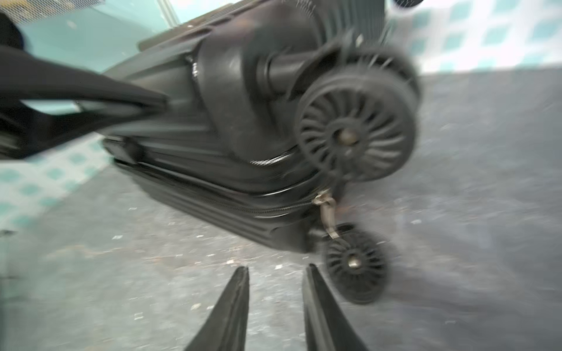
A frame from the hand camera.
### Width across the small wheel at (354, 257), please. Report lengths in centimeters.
5.6 centimeters.

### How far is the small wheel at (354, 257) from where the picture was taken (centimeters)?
18.7 centimeters.

